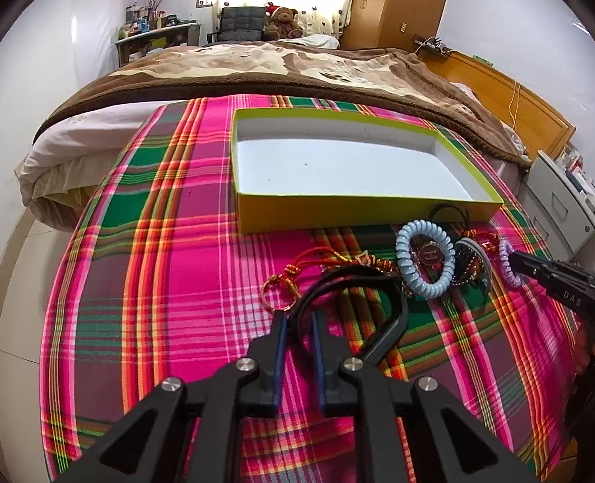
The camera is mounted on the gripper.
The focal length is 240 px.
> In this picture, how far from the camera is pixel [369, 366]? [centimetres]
7.4
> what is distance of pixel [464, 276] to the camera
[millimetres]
137
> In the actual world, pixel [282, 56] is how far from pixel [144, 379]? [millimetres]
1315
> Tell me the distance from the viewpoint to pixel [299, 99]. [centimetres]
34.5
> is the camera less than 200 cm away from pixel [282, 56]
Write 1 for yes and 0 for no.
1
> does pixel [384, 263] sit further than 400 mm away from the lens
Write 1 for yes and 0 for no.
0
